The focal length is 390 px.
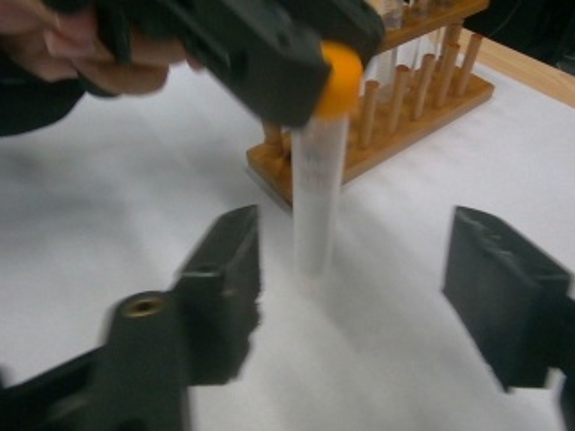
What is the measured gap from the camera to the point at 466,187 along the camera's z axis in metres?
0.29

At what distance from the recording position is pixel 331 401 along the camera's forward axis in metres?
0.20

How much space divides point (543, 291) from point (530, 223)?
0.795ft

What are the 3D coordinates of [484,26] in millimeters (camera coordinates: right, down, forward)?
(707, -682, 1346)

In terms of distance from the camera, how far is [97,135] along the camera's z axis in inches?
14.33

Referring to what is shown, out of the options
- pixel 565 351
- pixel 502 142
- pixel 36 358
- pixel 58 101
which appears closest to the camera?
pixel 565 351

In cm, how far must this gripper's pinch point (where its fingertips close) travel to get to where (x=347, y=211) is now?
17.8

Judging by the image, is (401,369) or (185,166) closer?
(401,369)

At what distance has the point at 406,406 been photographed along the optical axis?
0.644ft

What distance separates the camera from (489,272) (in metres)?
0.08

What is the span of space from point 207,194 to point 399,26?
0.20m

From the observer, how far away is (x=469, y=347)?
0.21m

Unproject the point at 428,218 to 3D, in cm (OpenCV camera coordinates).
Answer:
(10.3, 0.2, 27.7)

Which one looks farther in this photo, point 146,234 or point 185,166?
point 185,166

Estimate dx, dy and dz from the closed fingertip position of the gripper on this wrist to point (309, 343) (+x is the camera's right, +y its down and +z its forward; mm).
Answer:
(-4, 67, 111)

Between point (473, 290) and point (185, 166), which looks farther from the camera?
point (185, 166)

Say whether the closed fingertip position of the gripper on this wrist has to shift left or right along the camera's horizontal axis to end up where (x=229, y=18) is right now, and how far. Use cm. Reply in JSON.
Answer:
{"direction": "left", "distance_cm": 3.0}

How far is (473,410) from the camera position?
192 mm

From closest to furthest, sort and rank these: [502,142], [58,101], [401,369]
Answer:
[401,369] < [58,101] < [502,142]

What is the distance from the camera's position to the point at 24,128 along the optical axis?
260mm

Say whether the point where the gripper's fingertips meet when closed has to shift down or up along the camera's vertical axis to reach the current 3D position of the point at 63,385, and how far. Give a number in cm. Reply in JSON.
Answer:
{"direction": "down", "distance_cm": 2.1}

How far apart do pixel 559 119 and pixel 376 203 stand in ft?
0.69

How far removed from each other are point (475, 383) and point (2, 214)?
13.45 inches

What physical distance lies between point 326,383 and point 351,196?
140 millimetres

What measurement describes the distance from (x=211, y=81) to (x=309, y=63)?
0.35 m

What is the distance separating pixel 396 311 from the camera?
0.759ft

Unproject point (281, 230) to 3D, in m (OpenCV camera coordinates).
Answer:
(-0.004, 0.011, 0.278)
